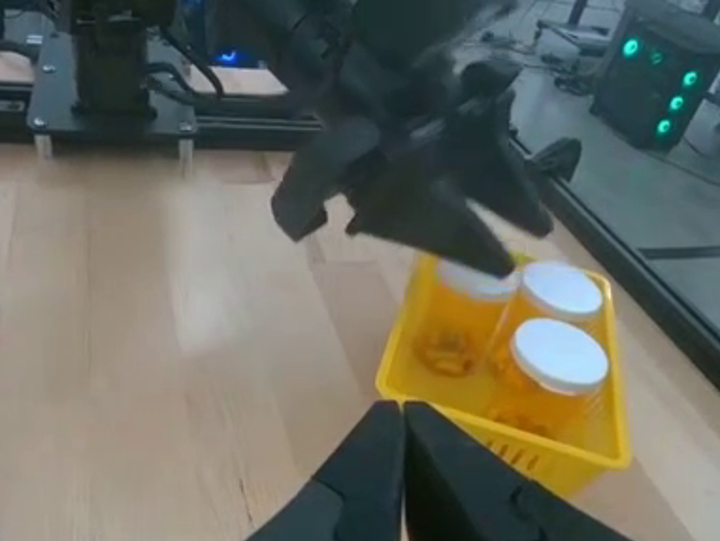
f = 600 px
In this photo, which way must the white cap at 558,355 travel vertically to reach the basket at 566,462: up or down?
down
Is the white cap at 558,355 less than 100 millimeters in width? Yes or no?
yes
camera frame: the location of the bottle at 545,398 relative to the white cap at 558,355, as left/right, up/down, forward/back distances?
left by 7 millimeters, down by 20 millimeters, back by 3 millimeters
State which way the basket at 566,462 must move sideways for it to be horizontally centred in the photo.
left
